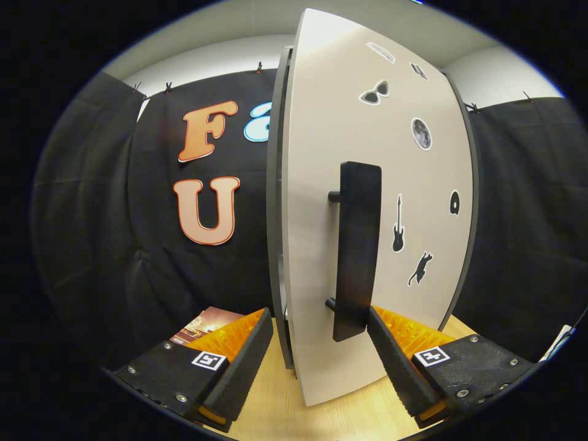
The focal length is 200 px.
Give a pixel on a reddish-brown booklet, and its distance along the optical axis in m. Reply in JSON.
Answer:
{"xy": [201, 328], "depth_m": 0.452}

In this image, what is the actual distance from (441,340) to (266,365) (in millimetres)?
556

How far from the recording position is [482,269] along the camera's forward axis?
0.744 meters

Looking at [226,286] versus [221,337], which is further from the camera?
[226,286]

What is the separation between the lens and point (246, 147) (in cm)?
60.9

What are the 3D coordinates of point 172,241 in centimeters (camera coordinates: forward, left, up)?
(64.0, 45.1, -8.2)

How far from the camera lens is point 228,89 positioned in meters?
0.576

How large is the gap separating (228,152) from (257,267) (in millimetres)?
452

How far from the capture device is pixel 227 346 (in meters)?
0.086

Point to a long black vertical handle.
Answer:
[358, 244]

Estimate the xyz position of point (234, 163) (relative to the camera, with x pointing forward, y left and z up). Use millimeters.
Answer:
(615, 197, 214)

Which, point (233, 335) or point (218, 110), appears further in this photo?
point (218, 110)

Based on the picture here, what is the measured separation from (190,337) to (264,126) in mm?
762

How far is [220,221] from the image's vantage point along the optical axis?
64.1 cm

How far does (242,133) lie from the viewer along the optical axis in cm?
60.1

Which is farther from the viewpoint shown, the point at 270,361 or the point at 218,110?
the point at 218,110

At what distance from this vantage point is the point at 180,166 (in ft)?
2.003

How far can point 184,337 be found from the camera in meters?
0.390

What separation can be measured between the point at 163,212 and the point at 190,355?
0.718 metres
